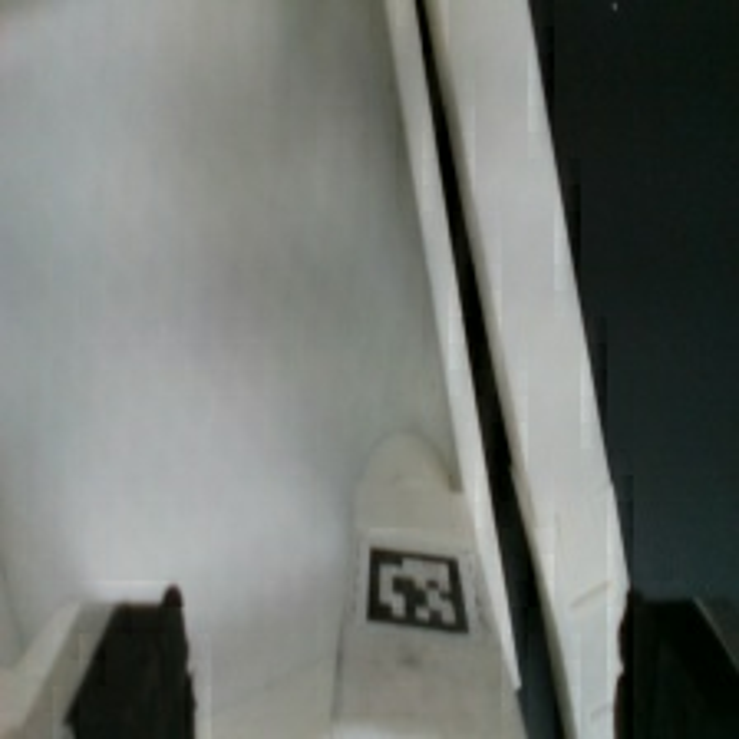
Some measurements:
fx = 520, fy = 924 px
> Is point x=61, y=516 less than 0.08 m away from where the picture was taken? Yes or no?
no
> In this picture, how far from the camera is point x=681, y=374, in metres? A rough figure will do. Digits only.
0.16
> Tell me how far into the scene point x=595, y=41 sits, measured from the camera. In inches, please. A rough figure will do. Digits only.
6
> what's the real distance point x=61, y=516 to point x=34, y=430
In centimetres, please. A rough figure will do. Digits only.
2
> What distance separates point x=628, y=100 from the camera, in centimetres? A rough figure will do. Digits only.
15
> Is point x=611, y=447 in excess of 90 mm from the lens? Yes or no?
yes
